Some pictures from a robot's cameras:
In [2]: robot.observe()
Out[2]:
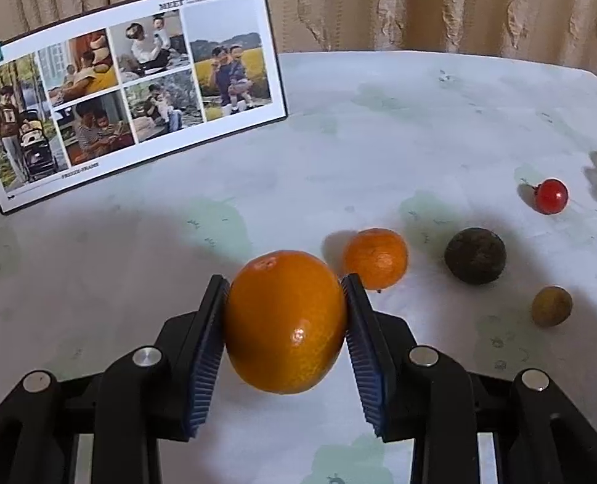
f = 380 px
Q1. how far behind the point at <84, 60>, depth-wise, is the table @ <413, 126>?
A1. Roughly 0.099 metres.

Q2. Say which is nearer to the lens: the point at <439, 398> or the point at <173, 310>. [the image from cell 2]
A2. The point at <439, 398>.

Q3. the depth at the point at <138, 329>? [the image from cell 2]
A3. Roughly 0.206 metres.

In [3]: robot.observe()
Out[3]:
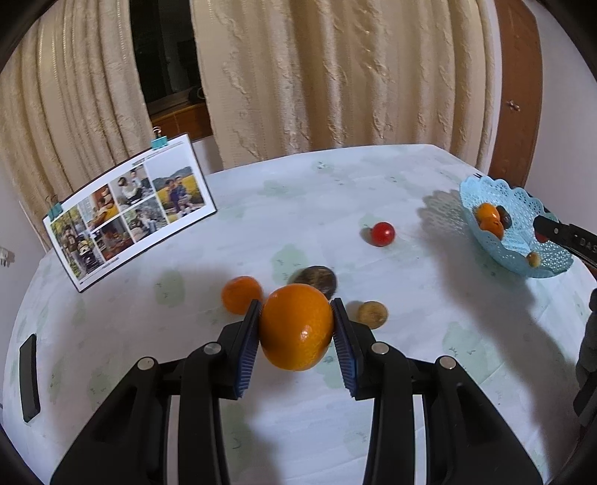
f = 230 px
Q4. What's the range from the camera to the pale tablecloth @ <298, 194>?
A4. Roughly 0.371 metres.

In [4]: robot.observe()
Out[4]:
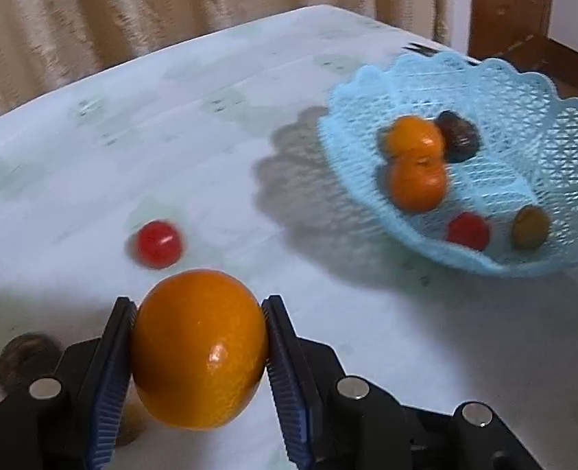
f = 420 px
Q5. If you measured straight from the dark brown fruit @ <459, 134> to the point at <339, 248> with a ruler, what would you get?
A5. Roughly 0.123 metres.

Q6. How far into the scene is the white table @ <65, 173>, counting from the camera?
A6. Roughly 0.318 metres.

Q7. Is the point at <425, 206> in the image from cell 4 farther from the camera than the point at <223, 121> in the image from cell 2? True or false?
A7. False.

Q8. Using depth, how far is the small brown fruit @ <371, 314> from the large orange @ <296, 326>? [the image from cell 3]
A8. Roughly 0.108 metres.

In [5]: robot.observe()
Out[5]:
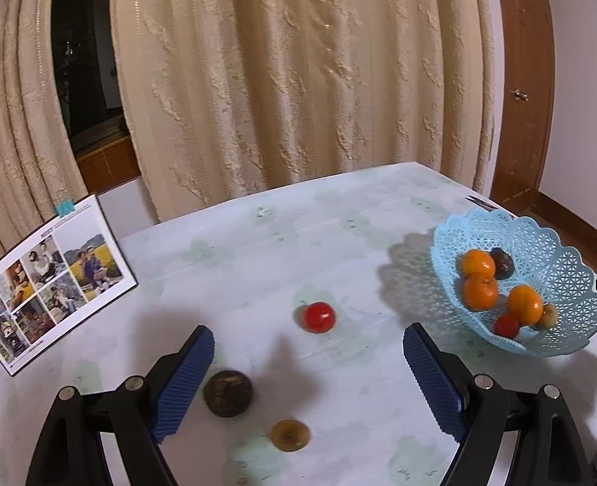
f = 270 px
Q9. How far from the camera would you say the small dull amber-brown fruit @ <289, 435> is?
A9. Roughly 0.146 metres.

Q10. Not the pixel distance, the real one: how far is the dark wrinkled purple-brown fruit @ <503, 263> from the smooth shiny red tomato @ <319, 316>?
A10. Roughly 0.217 metres.

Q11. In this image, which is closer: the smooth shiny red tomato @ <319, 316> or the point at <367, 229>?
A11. The smooth shiny red tomato @ <319, 316>.

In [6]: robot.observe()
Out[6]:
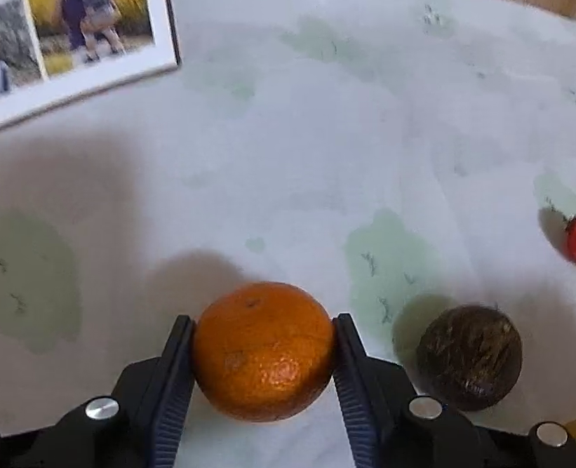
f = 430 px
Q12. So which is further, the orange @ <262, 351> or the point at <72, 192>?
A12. The point at <72, 192>.

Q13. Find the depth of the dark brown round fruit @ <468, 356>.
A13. Roughly 0.137 metres.

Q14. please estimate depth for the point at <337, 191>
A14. Roughly 0.200 metres.

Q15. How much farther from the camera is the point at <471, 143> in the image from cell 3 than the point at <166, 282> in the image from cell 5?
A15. 0.389 metres.

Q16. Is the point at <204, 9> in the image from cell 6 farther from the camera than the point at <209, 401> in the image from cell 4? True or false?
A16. True.

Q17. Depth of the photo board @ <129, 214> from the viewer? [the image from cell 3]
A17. Roughly 0.281 metres.

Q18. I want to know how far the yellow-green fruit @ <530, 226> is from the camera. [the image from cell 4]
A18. Roughly 0.223 metres.

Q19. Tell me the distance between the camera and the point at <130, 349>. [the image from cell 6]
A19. Roughly 0.145 metres.

